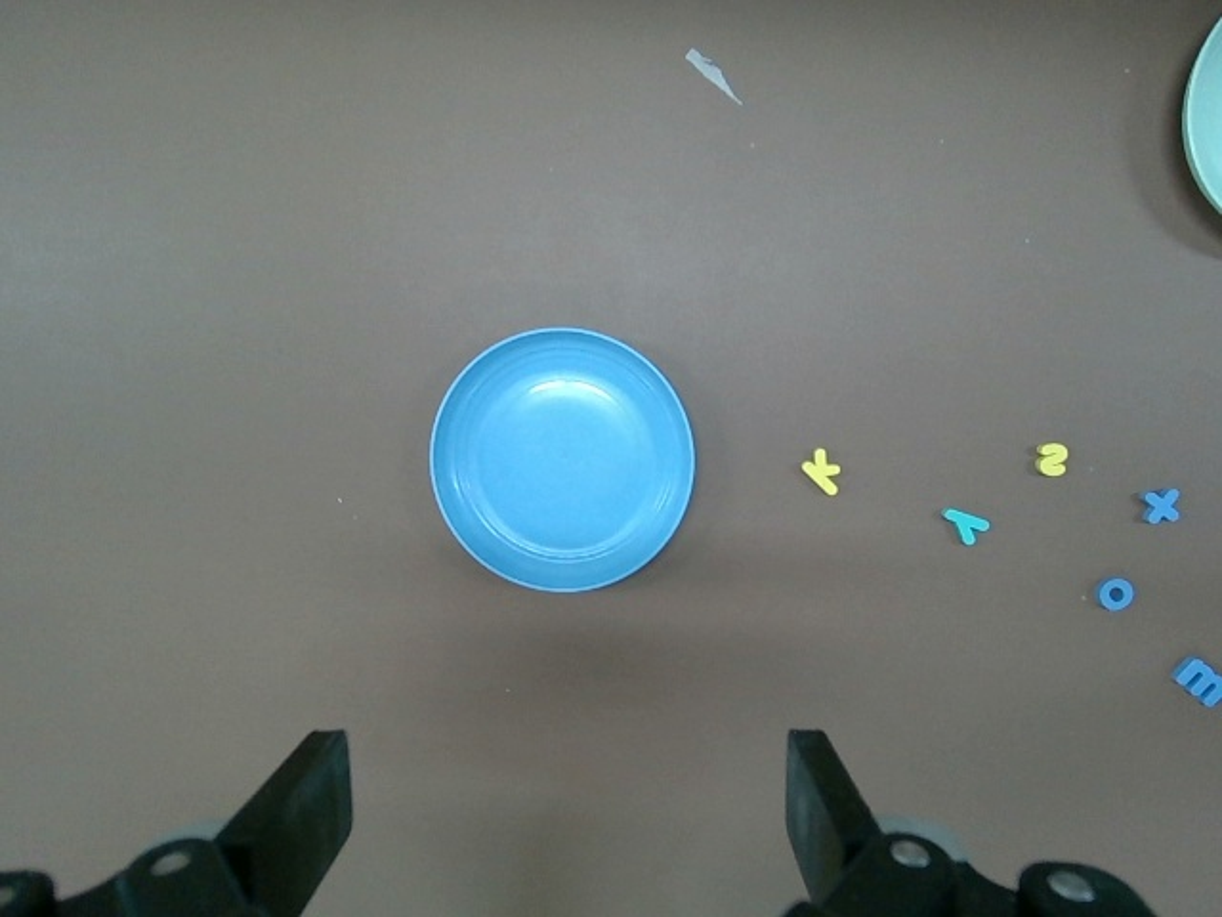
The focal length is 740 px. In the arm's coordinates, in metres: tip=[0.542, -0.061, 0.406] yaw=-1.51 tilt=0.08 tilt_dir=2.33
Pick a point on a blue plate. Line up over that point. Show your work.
Blue plate: at (562, 430)
Going straight down, the gripper lands at: (635, 475)
Offset right in the picture ≈ -0.055 m
Offset up in the picture ≈ 0.034 m
Picture right, in the arm's axes = (cos(yaw), sin(yaw)) = (cos(-1.51), sin(-1.51)) = (0.061, -0.998)
Picture up, in the arm's axes = (-sin(yaw), cos(yaw)) = (0.998, 0.061)
Move = offset right × picture right + offset up × picture up = -0.055 × (0.061, -0.998) + 0.034 × (0.998, 0.061) = (0.031, 0.057) m
Goal = tip + move = (0.542, -0.061) + (0.031, 0.057) = (0.573, -0.004) m
Distance to move = √(0.031² + 0.057²) = 0.065 m
Lined up before moving (within 0.02 m)? 0.065 ≥ 0.02, so no
